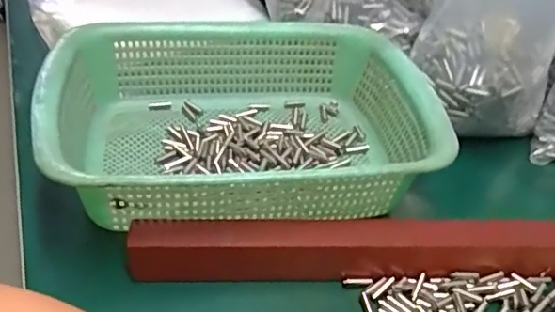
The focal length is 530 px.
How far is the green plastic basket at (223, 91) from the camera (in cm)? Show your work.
Opposite edges: (30, 128), (450, 120)
Physical span ≈ 35.1 cm
Apparent span = √((450 − 30)² + (128 − 120)²) = 420 px
Distance from the camera = focal length × physical span / apparent span = 530 × 35.1 / 420 = 44.3 cm
